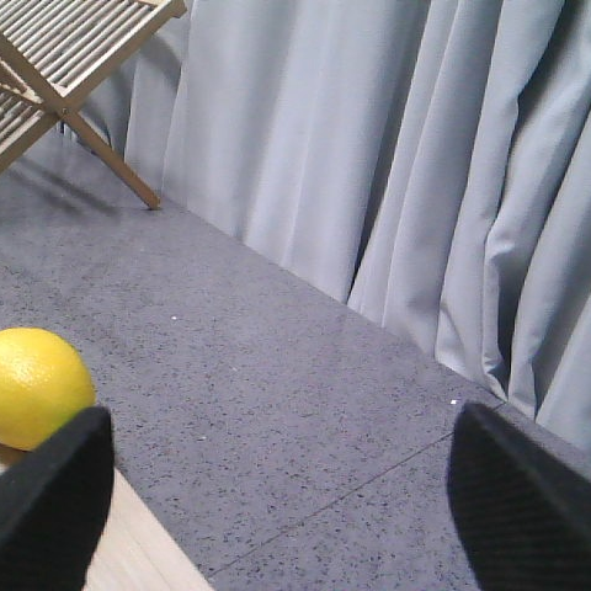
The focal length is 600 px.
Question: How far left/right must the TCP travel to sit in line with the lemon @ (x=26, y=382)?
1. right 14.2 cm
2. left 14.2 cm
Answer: 2. left 14.2 cm

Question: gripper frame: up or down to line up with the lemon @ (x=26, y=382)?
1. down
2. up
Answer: 1. down

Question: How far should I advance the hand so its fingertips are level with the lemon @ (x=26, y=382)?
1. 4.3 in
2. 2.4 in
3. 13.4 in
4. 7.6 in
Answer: 4. 7.6 in

